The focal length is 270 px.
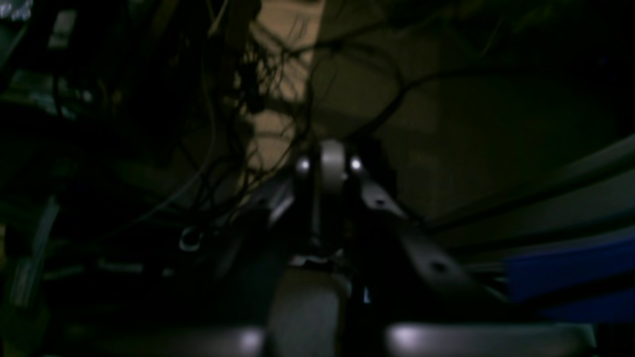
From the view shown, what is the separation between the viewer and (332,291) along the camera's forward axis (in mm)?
707

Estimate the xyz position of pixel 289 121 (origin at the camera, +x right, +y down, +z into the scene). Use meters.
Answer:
(-0.108, -0.193, 0.876)

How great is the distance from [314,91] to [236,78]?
264 mm

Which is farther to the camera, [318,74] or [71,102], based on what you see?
[318,74]

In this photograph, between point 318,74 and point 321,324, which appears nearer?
point 321,324

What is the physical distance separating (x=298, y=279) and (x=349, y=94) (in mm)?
621

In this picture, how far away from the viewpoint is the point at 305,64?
95.2cm

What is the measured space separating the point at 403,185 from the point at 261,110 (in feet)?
1.68

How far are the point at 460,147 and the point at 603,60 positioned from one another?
65.9 cm

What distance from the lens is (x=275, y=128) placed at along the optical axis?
86.4 centimetres

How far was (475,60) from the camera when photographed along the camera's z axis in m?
1.03

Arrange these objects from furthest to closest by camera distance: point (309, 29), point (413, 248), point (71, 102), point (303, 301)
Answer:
1. point (309, 29)
2. point (303, 301)
3. point (71, 102)
4. point (413, 248)

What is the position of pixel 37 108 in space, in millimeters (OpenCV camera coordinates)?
(-558, -143, 515)

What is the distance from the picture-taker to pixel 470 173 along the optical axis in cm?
87.4

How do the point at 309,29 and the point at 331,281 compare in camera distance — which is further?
the point at 309,29

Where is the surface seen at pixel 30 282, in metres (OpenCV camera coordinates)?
(-0.617, 0.215, 0.555)

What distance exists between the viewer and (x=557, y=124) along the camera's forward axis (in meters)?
0.97

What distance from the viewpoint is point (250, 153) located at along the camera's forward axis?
2.706 ft

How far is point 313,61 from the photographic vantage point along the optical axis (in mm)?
961

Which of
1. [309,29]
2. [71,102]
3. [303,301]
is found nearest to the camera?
[71,102]

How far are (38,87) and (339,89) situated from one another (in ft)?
2.45

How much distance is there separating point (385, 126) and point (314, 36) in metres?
0.44

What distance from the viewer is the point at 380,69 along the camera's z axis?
0.98 meters
